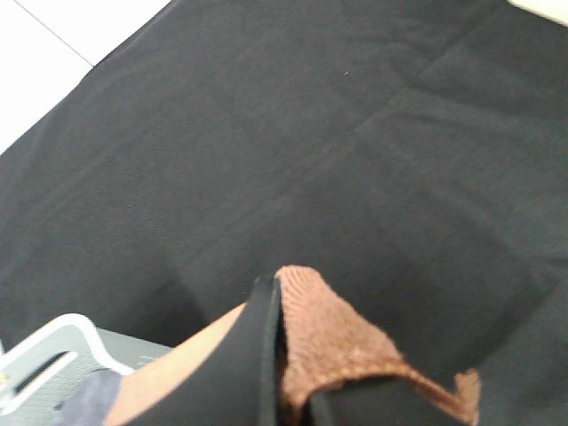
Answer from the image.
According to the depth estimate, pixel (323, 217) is 580mm from the camera.
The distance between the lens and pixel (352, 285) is 532mm.
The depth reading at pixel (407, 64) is 613mm.
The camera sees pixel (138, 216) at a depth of 715mm.
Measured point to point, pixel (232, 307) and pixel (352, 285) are 165mm apart.
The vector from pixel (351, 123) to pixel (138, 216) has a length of 370mm.
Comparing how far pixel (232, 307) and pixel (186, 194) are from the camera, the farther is pixel (186, 194).
